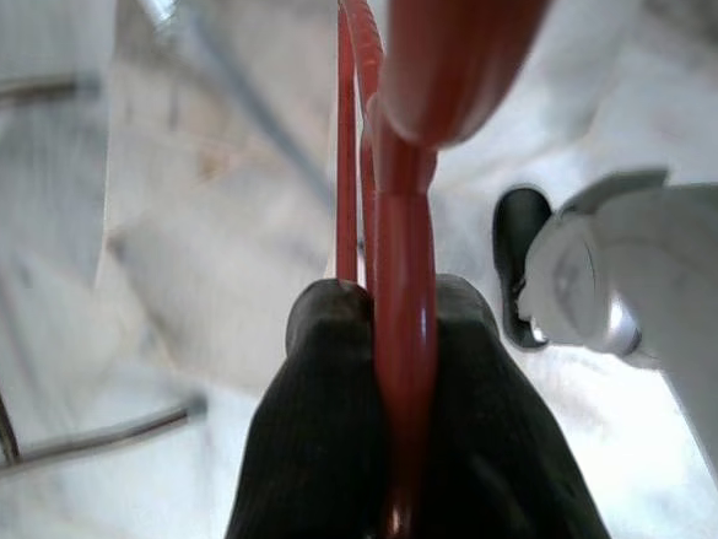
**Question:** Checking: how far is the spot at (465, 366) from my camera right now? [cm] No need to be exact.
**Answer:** 6 centimeters

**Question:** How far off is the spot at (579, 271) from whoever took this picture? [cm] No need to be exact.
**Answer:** 26 centimeters

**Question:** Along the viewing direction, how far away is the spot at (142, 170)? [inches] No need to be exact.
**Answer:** 26 inches

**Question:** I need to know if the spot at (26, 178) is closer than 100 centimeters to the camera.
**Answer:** yes

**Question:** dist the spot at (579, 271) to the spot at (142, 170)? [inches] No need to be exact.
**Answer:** 23 inches

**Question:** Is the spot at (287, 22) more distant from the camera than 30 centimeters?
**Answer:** yes

